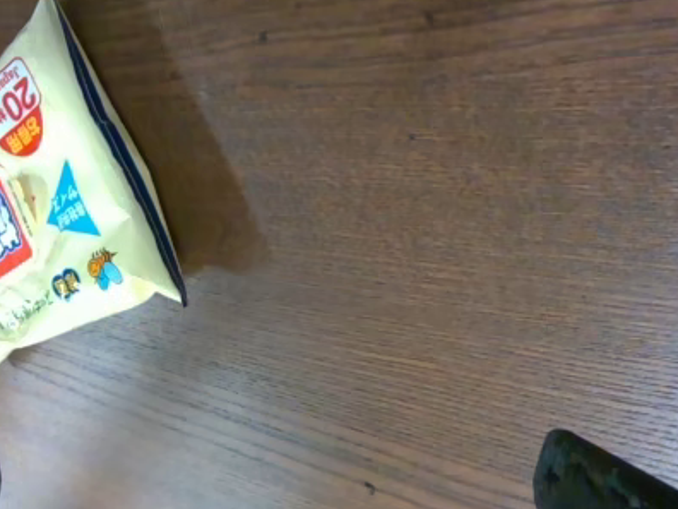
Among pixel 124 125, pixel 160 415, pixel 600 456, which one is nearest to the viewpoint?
pixel 600 456

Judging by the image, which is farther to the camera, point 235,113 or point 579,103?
point 235,113

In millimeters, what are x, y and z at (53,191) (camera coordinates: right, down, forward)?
(-118, -26, 217)

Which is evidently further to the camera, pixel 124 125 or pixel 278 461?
pixel 278 461

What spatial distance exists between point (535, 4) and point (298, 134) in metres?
0.08

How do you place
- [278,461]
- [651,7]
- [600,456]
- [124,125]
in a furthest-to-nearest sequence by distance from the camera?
[278,461] → [124,125] → [651,7] → [600,456]

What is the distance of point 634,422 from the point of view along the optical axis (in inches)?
7.24

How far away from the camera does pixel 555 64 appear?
0.16m

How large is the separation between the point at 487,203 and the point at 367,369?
0.262 ft

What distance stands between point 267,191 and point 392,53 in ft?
0.22

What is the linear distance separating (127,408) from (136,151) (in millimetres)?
152

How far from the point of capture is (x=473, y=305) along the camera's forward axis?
0.631 feet

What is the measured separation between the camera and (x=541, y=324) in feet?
0.61

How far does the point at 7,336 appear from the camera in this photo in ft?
0.84

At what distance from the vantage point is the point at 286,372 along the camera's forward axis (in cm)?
23.6

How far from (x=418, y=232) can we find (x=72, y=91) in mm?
142

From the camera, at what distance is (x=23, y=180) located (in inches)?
8.73

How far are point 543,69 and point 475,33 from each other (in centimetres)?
2.1

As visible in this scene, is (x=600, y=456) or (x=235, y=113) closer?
(x=600, y=456)

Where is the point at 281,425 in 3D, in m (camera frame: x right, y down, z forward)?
(-0.026, 0.077, 0.249)

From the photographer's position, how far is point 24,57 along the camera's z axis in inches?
8.18

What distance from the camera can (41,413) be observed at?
0.34 m

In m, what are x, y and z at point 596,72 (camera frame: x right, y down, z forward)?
(0.067, -0.048, 0.156)
